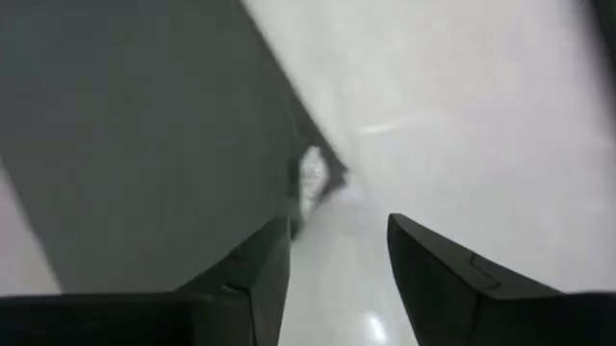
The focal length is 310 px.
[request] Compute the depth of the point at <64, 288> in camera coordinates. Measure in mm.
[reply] 256
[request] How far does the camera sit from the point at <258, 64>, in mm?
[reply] 268
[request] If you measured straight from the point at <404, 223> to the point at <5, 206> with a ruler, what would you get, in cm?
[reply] 32.6
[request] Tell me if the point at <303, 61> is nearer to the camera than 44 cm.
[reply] Yes.
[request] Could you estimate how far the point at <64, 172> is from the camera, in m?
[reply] 0.260
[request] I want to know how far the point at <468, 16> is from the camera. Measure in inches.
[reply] 10.8
